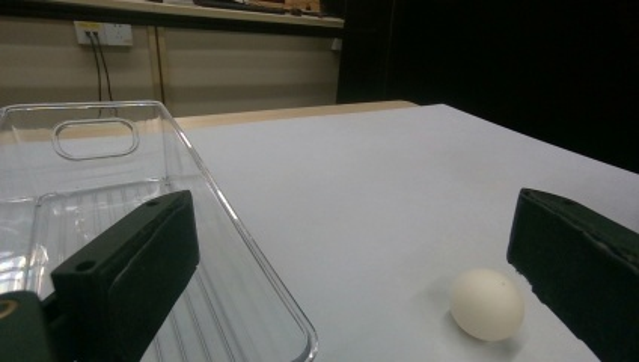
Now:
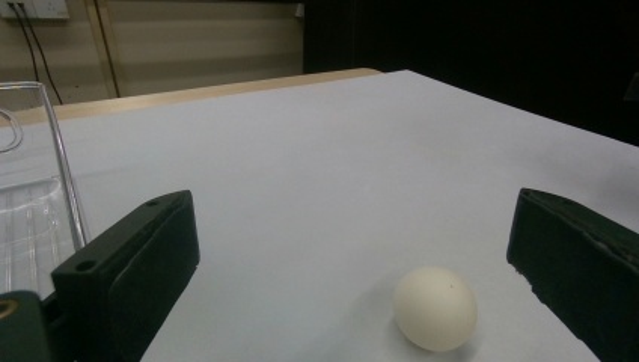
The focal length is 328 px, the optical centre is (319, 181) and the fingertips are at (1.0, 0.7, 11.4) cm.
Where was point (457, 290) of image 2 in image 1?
[508, 287]
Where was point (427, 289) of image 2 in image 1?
[483, 286]
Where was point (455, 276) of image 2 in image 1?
[505, 276]
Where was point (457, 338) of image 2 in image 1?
[508, 329]
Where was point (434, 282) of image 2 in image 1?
[488, 280]
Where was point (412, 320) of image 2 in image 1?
[468, 311]
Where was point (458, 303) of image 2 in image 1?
[510, 298]
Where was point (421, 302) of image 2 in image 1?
[477, 295]
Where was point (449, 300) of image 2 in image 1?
[502, 295]
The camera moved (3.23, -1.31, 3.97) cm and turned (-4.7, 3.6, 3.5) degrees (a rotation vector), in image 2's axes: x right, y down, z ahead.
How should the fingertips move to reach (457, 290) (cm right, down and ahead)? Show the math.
Same point in image 1: (508, 287)
Lens distortion: small
With the camera's turn undone = (508, 287) rotated by (4.7, -3.6, -3.5) degrees = (483, 245)
Parallax in y = 245 - 290 = -45 px
Pixels from centre = 245 - 181 = 64 px
Depth = (focal length * move down - pixels from centre * move ahead) / parallax = (328 * (-1.31) - 64 * 3.97) / (-45) = (-429.68 - 254.08) / (-45) = -683.76 / (-45) = 15.2 cm
Right of the camera = (x - centre x) * depth / focal length = (457 - 319) * 15.2 / 328 = 6.4 cm
Down from the camera = (y - centre y) * depth / focal length = (290 - 181) * 15.2 / 328 = 5.1 cm
From the fingertips = (right, down, depth) - fingertips = (6.4, 5.1, 15.2) - (1.0, 0.7, 11.4) = (5.4, 4.4, 3.8) cm
Between the fingers? no
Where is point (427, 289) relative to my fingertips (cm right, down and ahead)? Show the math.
Same point in image 1: (483, 286)
Lens distortion: small
With the camera's turn undone = (483, 286) rotated by (4.7, -3.6, -3.5) degrees = (460, 245)
Parallax in y = 245 - 289 = -44 px
Pixels from centre = 245 - 181 = 64 px
Depth = (focal length * move down - pixels from centre * move ahead) / parallax = (328 * (-1.31) - 64 * 3.97) / (-44) = (-429.68 - 254.08) / (-44) = -683.76 / (-44) = 15.5 cm
Right of the camera = (x - centre x) * depth / focal length = (427 - 319) * 15.5 / 328 = 5.1 cm
Down from the camera = (y - centre y) * depth / focal length = (289 - 181) * 15.5 / 328 = 5.1 cm
From the fingertips = (right, down, depth) - fingertips = (5.1, 5.1, 15.5) - (1.0, 0.7, 11.4) = (4.1, 4.4, 4.1) cm
Between the fingers? no
